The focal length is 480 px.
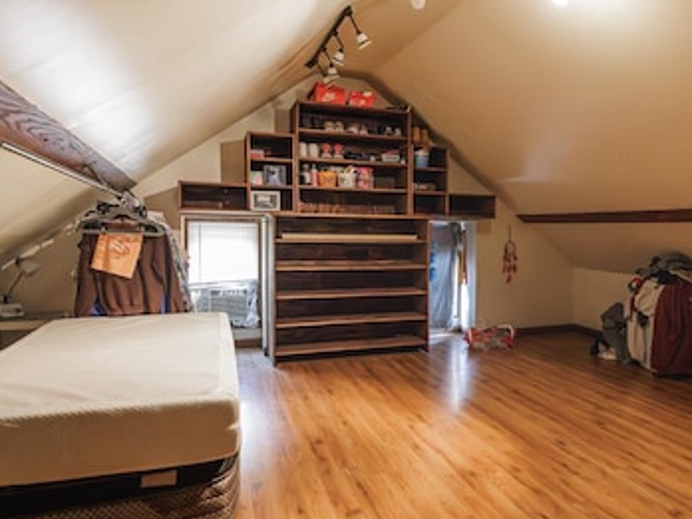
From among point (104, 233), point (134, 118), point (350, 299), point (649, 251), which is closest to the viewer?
point (134, 118)

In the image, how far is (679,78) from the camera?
7.62 feet

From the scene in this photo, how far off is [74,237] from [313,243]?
2.01 m

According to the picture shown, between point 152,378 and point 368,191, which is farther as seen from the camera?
point 368,191

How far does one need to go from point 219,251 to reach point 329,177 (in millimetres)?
1384

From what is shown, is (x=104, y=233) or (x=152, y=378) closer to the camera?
(x=152, y=378)

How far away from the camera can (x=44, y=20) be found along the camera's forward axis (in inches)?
51.0

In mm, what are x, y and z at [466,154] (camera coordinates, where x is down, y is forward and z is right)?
(-1120, 4928, 1328)

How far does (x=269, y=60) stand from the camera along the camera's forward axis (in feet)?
9.93

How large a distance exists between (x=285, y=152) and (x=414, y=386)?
8.42 ft

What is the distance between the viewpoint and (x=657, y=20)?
7.08ft

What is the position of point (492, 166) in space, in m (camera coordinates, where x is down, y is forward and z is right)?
(-0.96, 4.70, 1.54)

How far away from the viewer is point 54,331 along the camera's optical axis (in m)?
3.05

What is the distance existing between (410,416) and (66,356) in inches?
74.5

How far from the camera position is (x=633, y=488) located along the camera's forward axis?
2.02 m

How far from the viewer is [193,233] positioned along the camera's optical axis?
502 centimetres

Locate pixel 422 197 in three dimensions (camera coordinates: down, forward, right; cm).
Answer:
(-66, 505, 88)

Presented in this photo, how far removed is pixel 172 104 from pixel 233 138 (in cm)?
211

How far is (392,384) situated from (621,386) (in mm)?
1813

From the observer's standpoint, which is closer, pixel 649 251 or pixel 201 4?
pixel 201 4

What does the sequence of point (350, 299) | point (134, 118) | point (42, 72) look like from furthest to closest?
1. point (350, 299)
2. point (134, 118)
3. point (42, 72)

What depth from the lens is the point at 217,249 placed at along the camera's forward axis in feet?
16.8

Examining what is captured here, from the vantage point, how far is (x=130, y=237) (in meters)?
3.39
